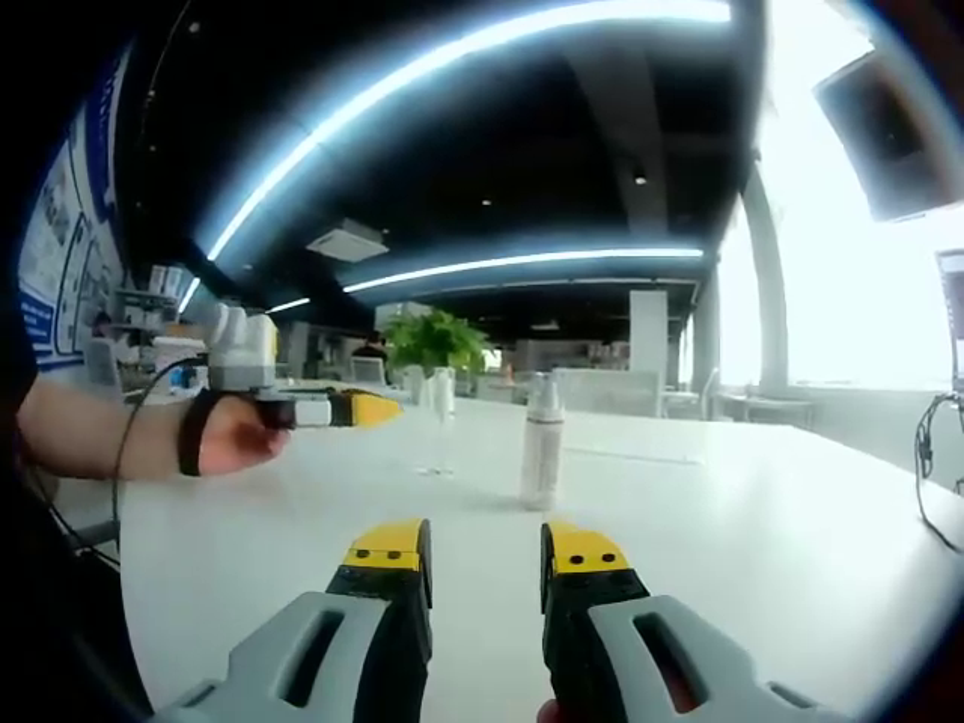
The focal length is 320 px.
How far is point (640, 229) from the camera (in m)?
3.183
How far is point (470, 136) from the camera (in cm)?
210.2
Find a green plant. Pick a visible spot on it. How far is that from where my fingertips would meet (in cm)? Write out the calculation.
Where the fingertips would meet: at (521, 503), depth ≈ 12.8 cm
Green plant: at (433, 339), depth ≈ 96.4 cm
Ahead = object depth − fingertip depth = 96.4 − 12.8 = 83.6 cm
Right of the fingertips ≈ -20.1 cm
Down from the fingertips ≈ -15.8 cm
Total distance = √(ahead² + right² + down²) = √(83.6² + (-20.1)² + (-15.8)²) = 87.4 cm
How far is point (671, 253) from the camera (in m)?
3.475
